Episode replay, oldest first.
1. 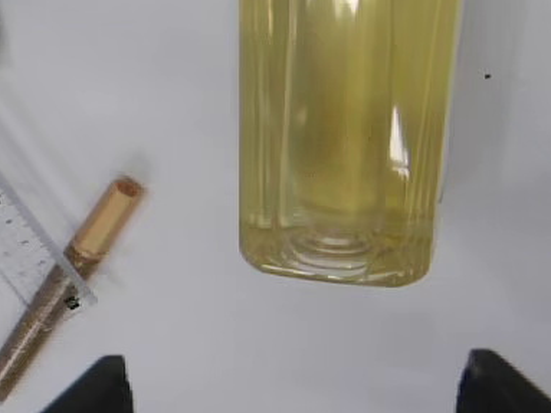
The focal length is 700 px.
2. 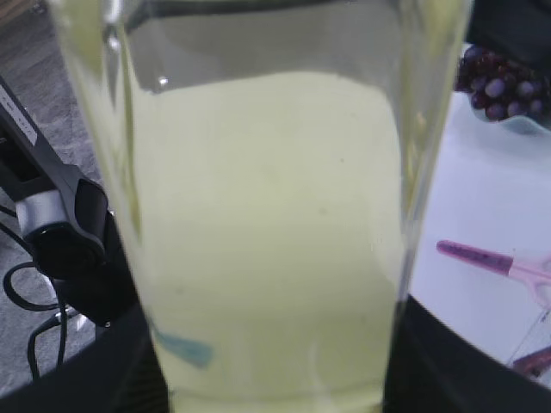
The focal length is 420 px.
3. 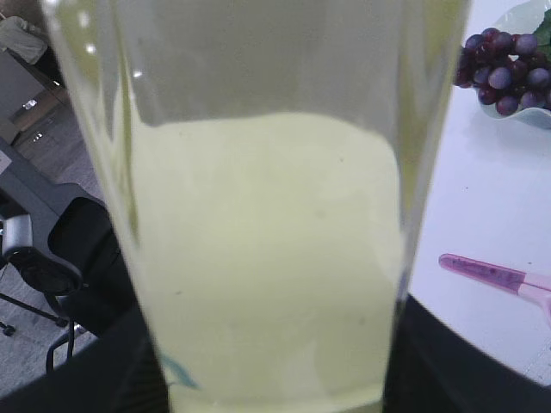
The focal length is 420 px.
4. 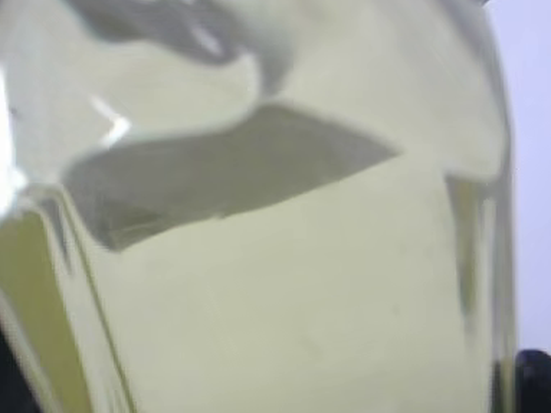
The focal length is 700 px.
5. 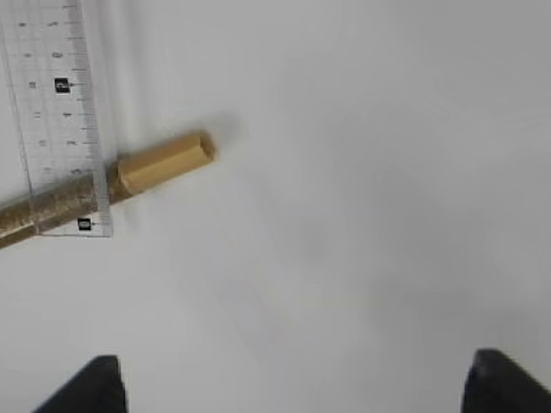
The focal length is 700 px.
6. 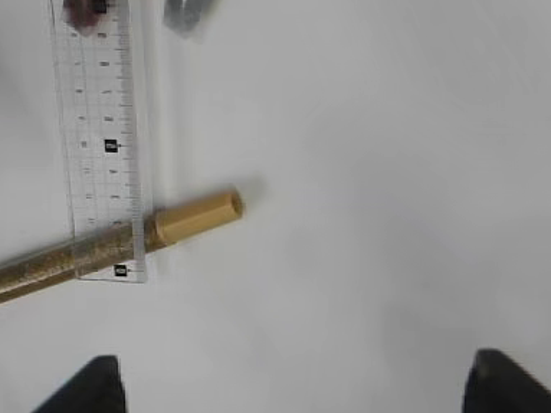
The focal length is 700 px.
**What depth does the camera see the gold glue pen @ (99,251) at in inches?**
approximately 11.1 inches

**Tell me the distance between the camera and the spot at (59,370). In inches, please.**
approximately 12.5 inches

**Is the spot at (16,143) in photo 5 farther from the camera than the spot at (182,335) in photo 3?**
yep

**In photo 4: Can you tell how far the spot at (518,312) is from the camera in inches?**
approximately 17.2 inches

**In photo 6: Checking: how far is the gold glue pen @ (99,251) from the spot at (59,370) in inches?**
approximately 2.8 inches

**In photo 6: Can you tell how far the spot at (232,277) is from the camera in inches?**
approximately 11.4 inches

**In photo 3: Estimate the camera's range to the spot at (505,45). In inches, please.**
approximately 14.9 inches

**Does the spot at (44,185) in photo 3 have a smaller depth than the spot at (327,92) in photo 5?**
nope

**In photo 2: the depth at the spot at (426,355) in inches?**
approximately 3.0 inches

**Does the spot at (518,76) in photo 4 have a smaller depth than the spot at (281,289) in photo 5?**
nope

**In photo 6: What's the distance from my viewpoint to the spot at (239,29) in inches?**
approximately 10.4 inches

